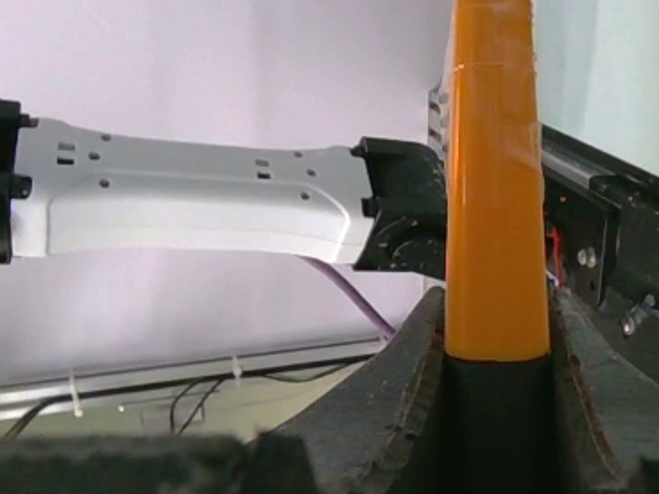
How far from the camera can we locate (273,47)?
0.788 metres

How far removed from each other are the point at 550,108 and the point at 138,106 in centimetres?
41.7

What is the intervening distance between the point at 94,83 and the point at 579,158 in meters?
0.476

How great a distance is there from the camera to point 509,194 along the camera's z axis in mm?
112

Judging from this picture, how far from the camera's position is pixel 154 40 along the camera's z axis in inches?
30.31

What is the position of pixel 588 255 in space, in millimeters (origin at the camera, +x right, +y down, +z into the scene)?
(166, 6, 477)

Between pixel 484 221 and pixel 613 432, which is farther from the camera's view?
pixel 484 221

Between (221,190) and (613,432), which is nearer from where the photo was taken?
(613,432)

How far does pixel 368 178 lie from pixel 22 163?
188mm

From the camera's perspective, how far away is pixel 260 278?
0.864 meters

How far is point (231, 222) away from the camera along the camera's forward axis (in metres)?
0.474

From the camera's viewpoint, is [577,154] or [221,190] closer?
[221,190]

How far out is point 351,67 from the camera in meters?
0.809

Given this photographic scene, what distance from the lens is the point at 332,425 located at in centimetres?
8.7

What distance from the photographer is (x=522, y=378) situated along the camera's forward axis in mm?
102

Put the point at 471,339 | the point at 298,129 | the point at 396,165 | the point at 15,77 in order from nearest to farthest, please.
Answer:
1. the point at 471,339
2. the point at 396,165
3. the point at 15,77
4. the point at 298,129

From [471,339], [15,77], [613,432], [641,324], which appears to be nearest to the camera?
[613,432]

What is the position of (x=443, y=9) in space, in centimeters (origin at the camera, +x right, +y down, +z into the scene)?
(12.0, -25.1, 80.2)

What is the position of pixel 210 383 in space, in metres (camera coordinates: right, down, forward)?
(-0.120, 0.145, 0.873)

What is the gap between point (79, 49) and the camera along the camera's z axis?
76.2 cm

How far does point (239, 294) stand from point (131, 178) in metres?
0.422

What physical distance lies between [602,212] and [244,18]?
447 mm

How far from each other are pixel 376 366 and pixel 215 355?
2.613 ft
